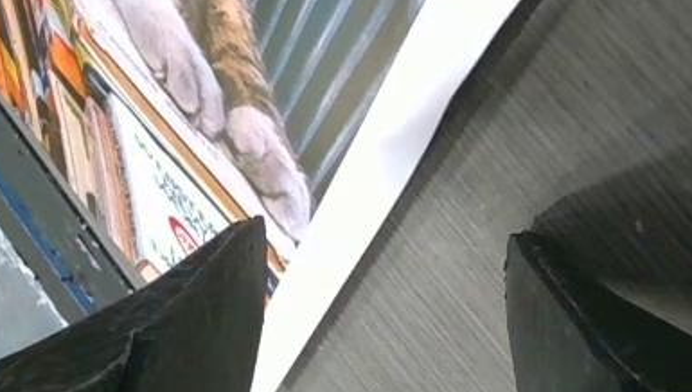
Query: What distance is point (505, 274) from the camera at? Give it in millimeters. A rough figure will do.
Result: Around 147 mm.
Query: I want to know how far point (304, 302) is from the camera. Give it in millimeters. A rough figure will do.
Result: Around 218 mm.
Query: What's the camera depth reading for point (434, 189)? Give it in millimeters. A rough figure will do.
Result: Around 162 mm.
